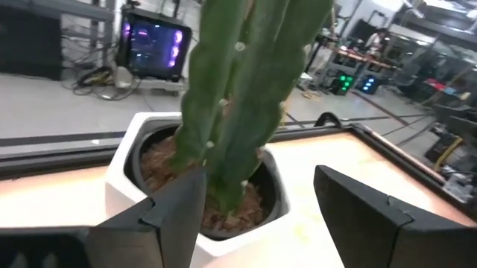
1. How far do the fingertips need to slide left or right to match up with the cactus located at (238, 88) (millimeters)?
11 mm left
2. My hand camera: how far up or down to the cactus located at (238, 88) from my aim (millimeters)?
36 mm up
3. How far past the fingertips, in the pointing direction, is the cactus located at (238, 88) (millimeters)?
25 mm
